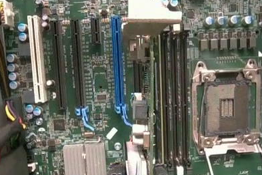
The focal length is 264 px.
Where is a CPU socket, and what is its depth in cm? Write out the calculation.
Location: (227, 104)
Edge pixels: (225, 70), (227, 148)
Apparent size = √((227 - 225)² + (148 - 70)²) = 78 px
True size ≈ 8.5 cm
Distance from the camera = focal length · true size / apparent size = 264 · 8.5 / 78 = 28.8 cm
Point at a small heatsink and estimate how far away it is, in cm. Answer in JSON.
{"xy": [84, 164], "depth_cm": 28.3}
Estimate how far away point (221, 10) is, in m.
0.275
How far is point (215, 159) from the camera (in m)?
0.296
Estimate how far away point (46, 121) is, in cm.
28.2
